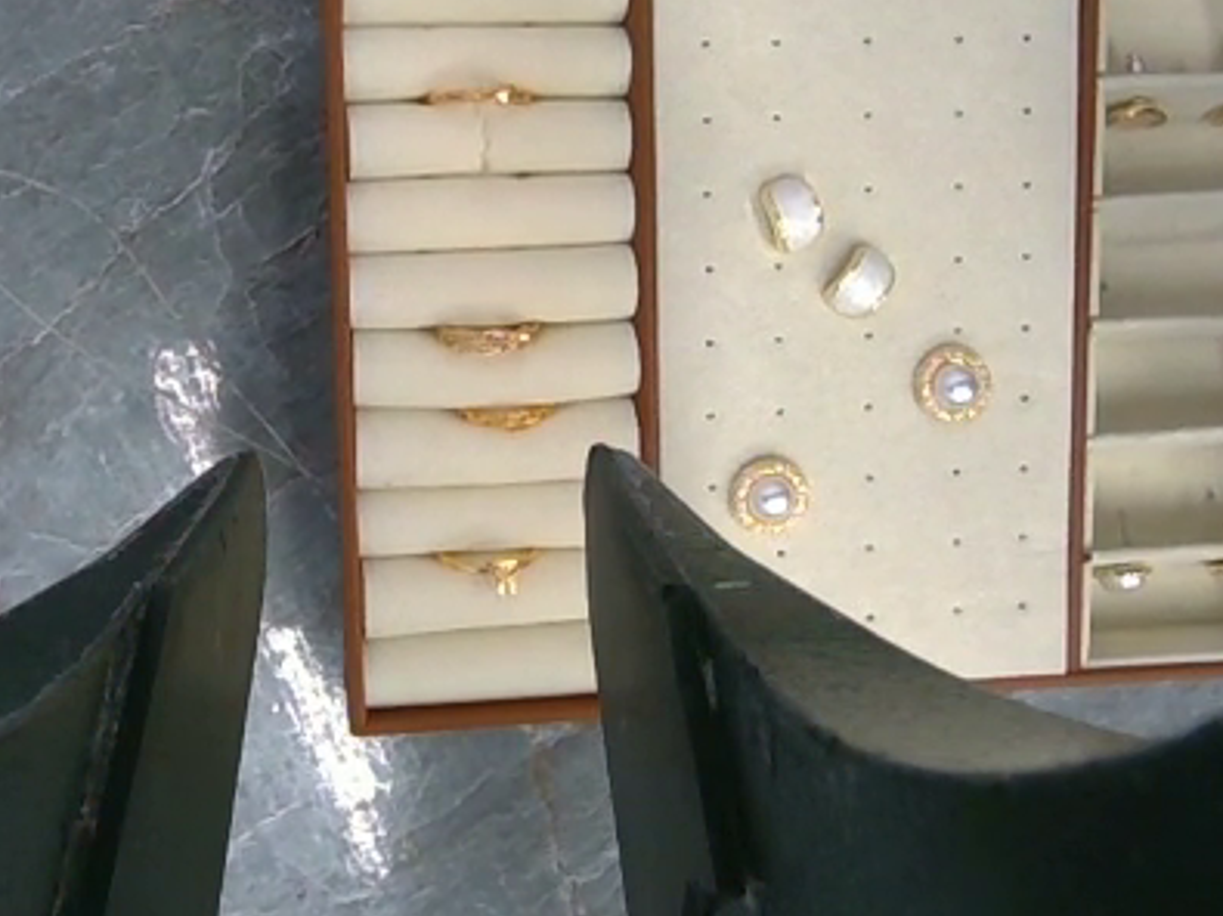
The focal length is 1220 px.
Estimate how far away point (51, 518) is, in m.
0.26
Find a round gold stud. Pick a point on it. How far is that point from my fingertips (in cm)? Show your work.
Where the fingertips would meet: at (421, 484), depth ≈ 14.9 cm
Round gold stud: at (952, 382), depth ≈ 24.4 cm
Ahead = object depth − fingertip depth = 24.4 − 14.9 = 9.5 cm
Right of the fingertips ≈ 10.6 cm
Down from the fingertips ≈ -0.9 cm
Distance = √(ahead² + right² + down²) = √(9.5² + 10.6² + (-0.9)²) = 14.3 cm
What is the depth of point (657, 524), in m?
0.12
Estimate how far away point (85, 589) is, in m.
0.10
